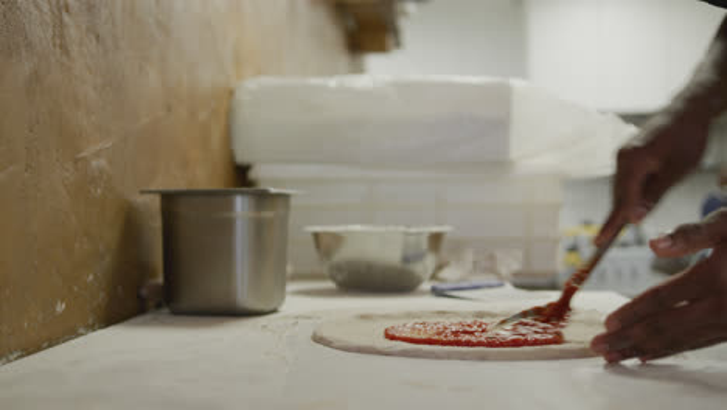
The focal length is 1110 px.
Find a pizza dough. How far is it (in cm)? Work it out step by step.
Pixel: (375, 339)
Edges: (313, 336), (601, 330)
Size in pixels = sqrt((601 - 313)^2 + (336 - 330)^2) = 288 px
True size: about 30.2 cm
Distance from the camera = focal length * true size / size in pixels = 1110 * 30.2 / 288 = 116.4 cm
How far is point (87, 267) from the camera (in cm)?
121.3
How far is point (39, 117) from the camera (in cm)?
110.2
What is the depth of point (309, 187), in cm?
180.6
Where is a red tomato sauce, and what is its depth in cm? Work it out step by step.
Pixel: (477, 334)
Edges: (384, 333), (561, 334)
Size in pixels = sqrt((561 - 384)^2 + (334 - 333)^2) = 177 px
True size: about 18.1 cm
Distance from the camera = focal length * true size / size in pixels = 1110 * 18.1 / 177 = 113.5 cm
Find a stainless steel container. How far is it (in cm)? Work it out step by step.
Pixel: (224, 249)
Edges: (166, 190), (278, 306)
Size in pixels = sqrt((278 - 166)^2 + (306 - 190)^2) = 161 px
True size: about 18.9 cm
Distance from the camera = focal length * true size / size in pixels = 1110 * 18.9 / 161 = 130.3 cm
